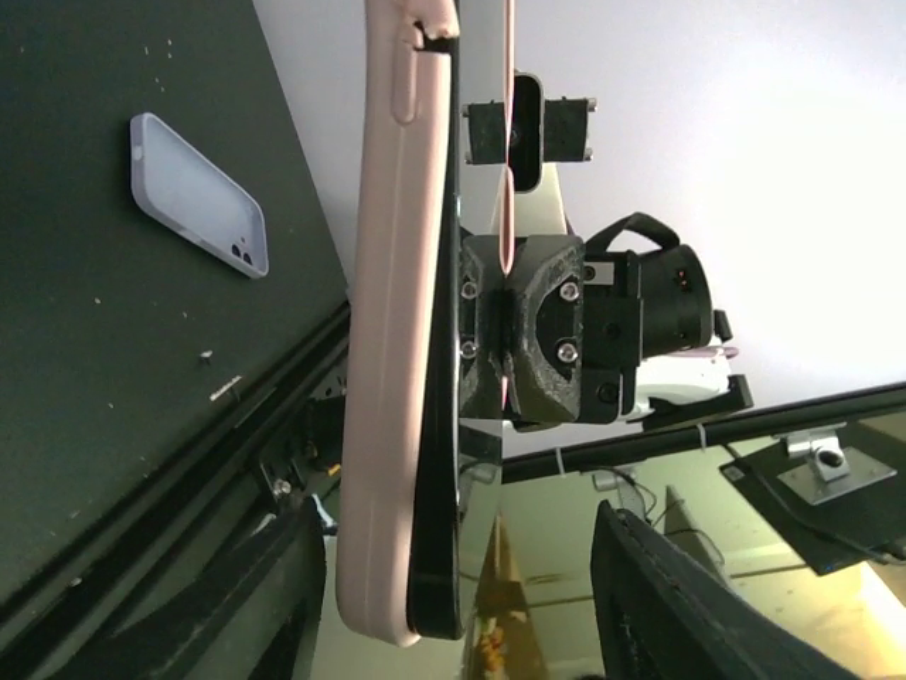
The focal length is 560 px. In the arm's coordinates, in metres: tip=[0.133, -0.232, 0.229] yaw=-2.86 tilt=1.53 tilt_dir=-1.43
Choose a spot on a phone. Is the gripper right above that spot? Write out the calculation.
Phone: at (406, 34)
Spot straight below the gripper: left of the picture
Gap right in the picture ≈ -0.072 m, ignoring height (the point only appears right of the landing spot because of the viewpoint)
Gap up in the picture ≈ 0.027 m
Picture right, in the arm's axes = (cos(yaw), sin(yaw)) = (cos(-2.86), sin(-2.86)) = (-0.961, -0.278)
Picture up, in the arm's axes = (-sin(yaw), cos(yaw)) = (0.278, -0.961)
Move = gap right × picture right + gap up × picture up = -0.072 × (-0.961, -0.278) + 0.027 × (0.278, -0.961) = (0.077, -0.006) m
New position = tip + move = (0.133, -0.232) + (0.077, -0.006) = (0.210, -0.238) m
Distance to move = √(0.077² + (-0.006)²) = 0.077 m
Lined up (within 0.02 m)? 0.077 ≥ 0.02, so no
